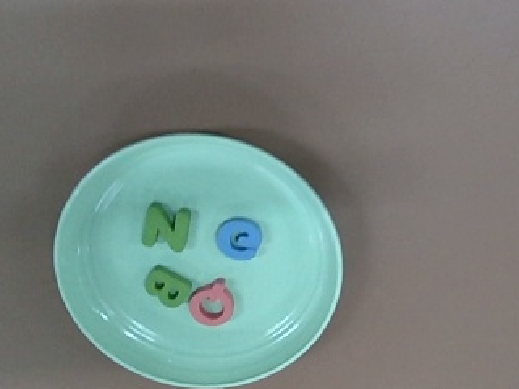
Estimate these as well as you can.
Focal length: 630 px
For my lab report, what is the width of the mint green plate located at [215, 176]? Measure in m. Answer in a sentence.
The physical width of the mint green plate located at [215, 176] comes out to 0.196 m.
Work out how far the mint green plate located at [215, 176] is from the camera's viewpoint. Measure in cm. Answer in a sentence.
From the viewpoint of this photo, the mint green plate located at [215, 176] is 43.2 cm away.
